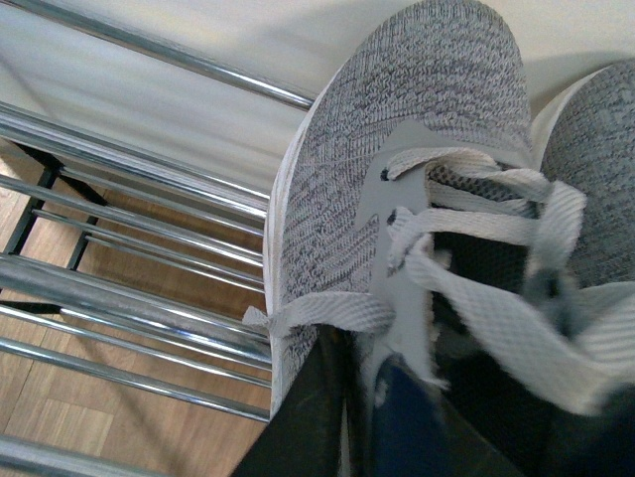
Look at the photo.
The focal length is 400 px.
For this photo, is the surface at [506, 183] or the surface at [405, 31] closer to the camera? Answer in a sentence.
Of the surface at [405, 31] and the surface at [506, 183], the one nearer the lens is the surface at [506, 183].
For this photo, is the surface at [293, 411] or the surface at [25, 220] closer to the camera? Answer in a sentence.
Of the surface at [25, 220] and the surface at [293, 411], the one nearer the lens is the surface at [293, 411].
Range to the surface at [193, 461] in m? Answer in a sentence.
Judging by eye, the surface at [193, 461] is 0.685 m from the camera.
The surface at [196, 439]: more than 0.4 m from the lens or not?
yes
